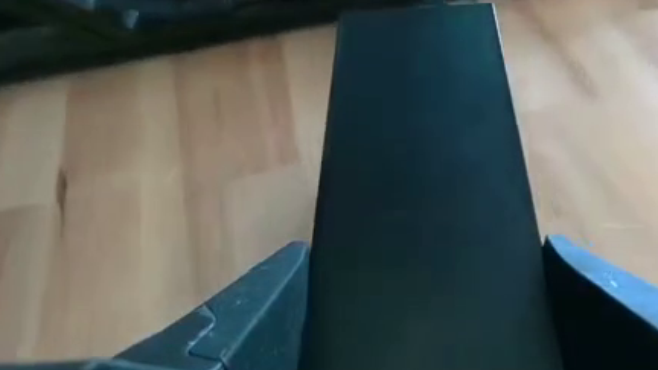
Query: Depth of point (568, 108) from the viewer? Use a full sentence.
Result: The z-distance from the camera to point (568, 108) is 272 millimeters.
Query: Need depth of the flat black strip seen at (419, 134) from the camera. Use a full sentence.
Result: In camera coordinates, the flat black strip seen at (419, 134) has a depth of 118 millimeters.
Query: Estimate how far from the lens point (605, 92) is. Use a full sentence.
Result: The distance from the camera to point (605, 92) is 276 millimeters.
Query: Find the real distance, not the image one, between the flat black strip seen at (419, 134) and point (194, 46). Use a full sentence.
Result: The segment joining the flat black strip seen at (419, 134) and point (194, 46) has a length of 247 millimeters.
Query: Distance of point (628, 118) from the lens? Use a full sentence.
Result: The depth of point (628, 118) is 264 millimeters.
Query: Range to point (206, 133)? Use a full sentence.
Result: The camera is separated from point (206, 133) by 289 millimeters.
